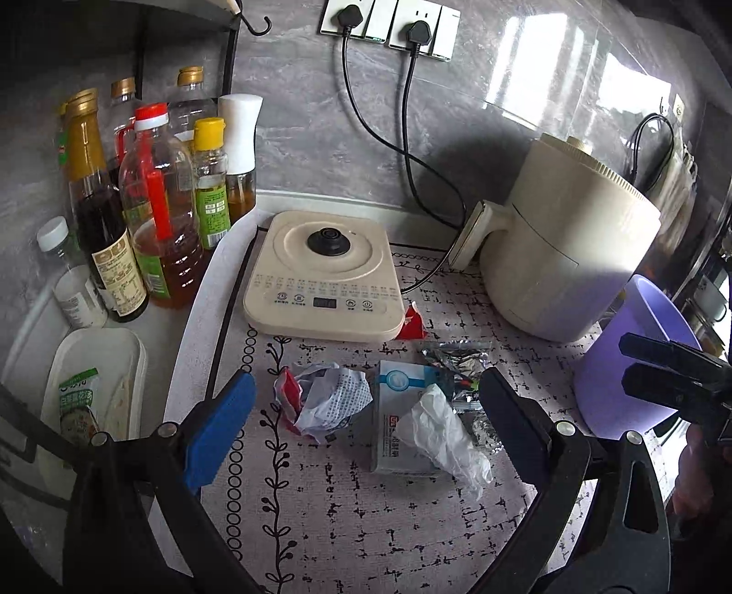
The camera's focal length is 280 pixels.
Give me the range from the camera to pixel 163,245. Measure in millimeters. 219 mm
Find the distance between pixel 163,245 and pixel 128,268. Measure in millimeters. 55 mm
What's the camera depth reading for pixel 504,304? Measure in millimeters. 355 mm
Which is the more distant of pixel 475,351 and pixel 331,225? pixel 331,225
